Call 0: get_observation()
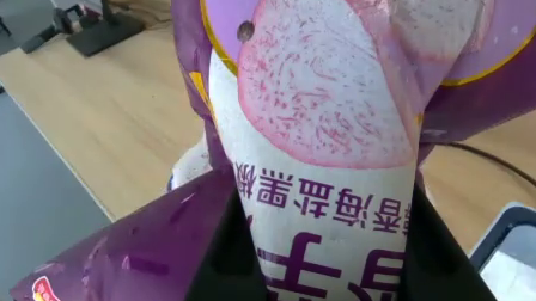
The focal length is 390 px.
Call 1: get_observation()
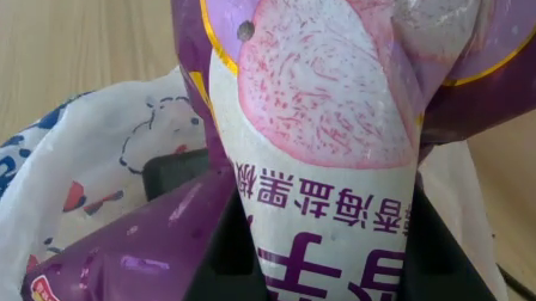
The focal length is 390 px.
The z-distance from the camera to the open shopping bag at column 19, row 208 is 162 mm.
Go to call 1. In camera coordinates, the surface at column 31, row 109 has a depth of 309 mm.
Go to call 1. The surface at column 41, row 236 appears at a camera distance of 165 mm.
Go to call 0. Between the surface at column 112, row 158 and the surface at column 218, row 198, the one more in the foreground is the surface at column 218, row 198.
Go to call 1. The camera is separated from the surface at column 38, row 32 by 386 mm.
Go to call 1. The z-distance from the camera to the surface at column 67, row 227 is 177 mm.
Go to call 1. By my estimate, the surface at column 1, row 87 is 324 mm from the camera.
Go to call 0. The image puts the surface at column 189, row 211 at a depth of 107 mm.
